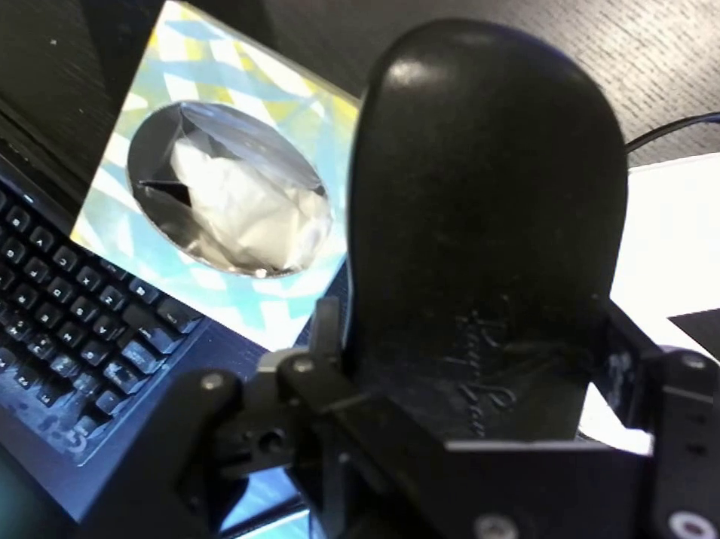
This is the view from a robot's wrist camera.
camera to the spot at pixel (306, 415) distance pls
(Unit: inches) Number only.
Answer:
4.1
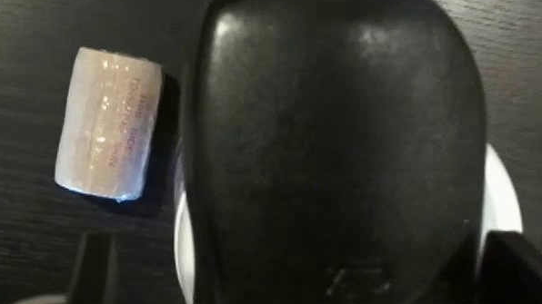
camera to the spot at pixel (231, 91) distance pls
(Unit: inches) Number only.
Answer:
6.1
